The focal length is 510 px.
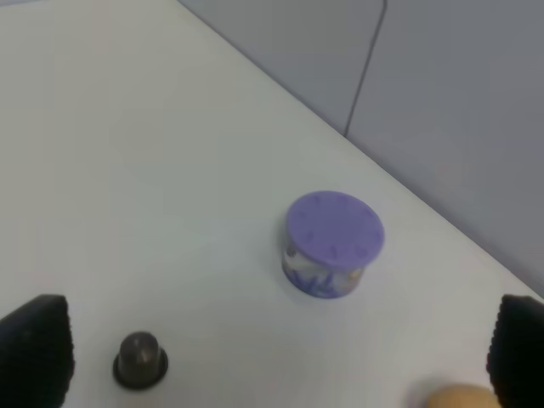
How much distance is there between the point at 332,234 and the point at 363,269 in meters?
0.03

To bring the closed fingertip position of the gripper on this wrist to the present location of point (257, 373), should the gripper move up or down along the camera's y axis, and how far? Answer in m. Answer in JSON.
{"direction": "down", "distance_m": 0.078}

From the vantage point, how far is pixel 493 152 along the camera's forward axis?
0.43 m

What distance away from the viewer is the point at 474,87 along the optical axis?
422 millimetres

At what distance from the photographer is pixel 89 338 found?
334mm

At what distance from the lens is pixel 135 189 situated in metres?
0.44

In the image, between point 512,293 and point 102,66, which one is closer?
point 512,293

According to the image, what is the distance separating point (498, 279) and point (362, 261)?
0.16 meters

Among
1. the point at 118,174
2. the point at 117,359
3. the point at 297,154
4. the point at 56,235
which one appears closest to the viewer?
the point at 117,359

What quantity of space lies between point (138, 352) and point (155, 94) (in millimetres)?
317

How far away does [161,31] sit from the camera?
2.103 ft

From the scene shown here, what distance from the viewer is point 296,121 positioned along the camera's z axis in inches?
21.83

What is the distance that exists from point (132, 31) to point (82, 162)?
252 mm

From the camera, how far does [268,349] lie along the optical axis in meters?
0.35

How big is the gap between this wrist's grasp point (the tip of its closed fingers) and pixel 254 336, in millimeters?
244

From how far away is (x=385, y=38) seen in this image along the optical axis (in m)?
0.47

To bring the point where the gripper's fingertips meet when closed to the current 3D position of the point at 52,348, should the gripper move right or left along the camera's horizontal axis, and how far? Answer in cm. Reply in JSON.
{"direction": "left", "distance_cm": 4.9}

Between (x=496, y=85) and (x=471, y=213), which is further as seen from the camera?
(x=471, y=213)

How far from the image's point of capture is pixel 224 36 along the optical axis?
658 millimetres

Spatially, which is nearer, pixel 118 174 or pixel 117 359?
pixel 117 359

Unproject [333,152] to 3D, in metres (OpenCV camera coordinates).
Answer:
(0.065, -0.056, 0.527)

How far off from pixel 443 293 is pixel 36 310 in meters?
0.37

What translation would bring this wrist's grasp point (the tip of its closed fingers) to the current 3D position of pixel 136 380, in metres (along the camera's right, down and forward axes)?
(-0.085, 0.073, 0.190)

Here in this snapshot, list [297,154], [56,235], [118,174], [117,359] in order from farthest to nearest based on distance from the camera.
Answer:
[297,154] > [118,174] > [56,235] > [117,359]

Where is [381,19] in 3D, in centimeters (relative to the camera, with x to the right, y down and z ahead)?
(9.9, -16.7, 45.9)

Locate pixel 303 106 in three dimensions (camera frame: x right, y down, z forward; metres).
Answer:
(0.037, -0.113, 0.578)

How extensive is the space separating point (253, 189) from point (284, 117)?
0.13m
